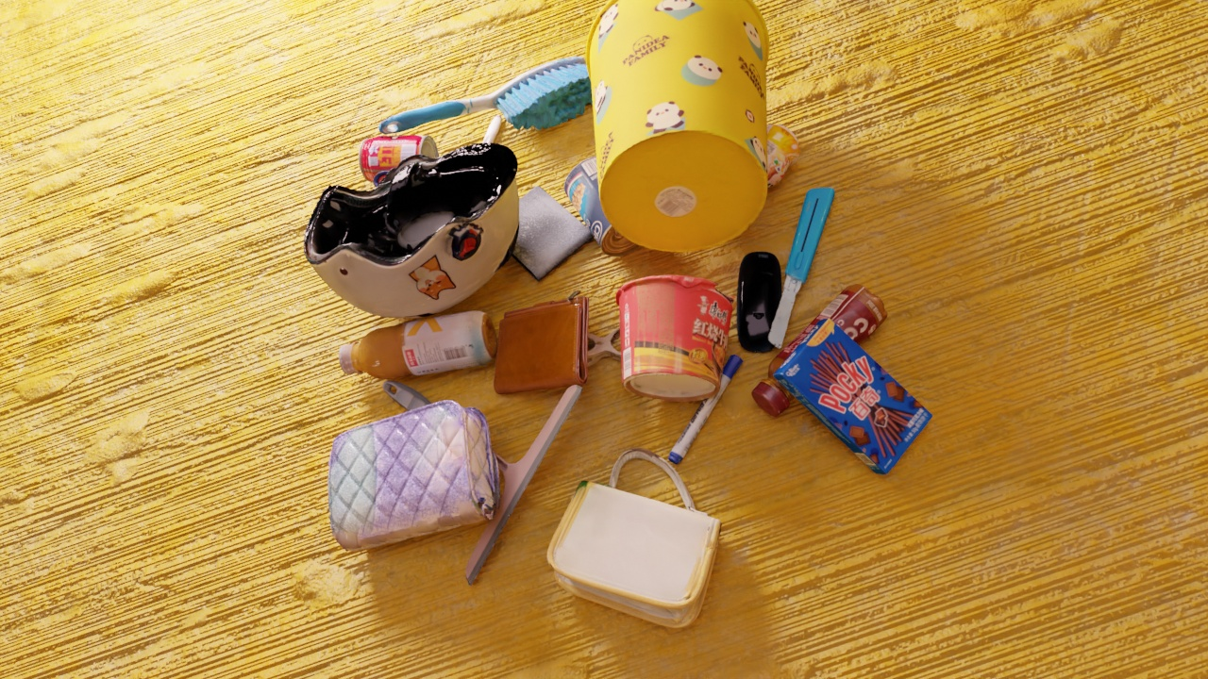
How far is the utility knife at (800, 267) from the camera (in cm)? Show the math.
Opposite edges: (822, 187), (776, 347)
Actual span parallel to the image plane ≈ 19.9 cm
Span in the image = √((822 - 776)² + (347 - 187)²) = 166 px
Focal length ≈ 870 px
Depth = focal length · actual span / span in the image = 870 · 19.9 / 166 = 104.3 cm
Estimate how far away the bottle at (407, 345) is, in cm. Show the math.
Opposite edges: (338, 359), (495, 334)
Actual span parallel to the image plane ≈ 19.4 cm
Span in the image = √((495 - 338)² + (359 - 334)²) = 159 px
Depth = focal length · actual span / span in the image = 870 · 19.4 / 159 = 106.2 cm
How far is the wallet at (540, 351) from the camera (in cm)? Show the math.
Opposite edges: (541, 303), (540, 390)
Actual span parallel to the image plane ≈ 10.1 cm
Span in the image = √((541 - 540)² + (390 - 303)²) = 87 px
Depth = focal length · actual span / span in the image = 870 · 10.1 / 87 = 101.0 cm
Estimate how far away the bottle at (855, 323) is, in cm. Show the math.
Opposite edges: (759, 407), (875, 294)
Actual span parallel to the image plane ≈ 18.1 cm
Span in the image = √((875 - 759)² + (407 - 294)²) = 162 px
Depth = focal length · actual span / span in the image = 870 · 18.1 / 162 = 97.2 cm
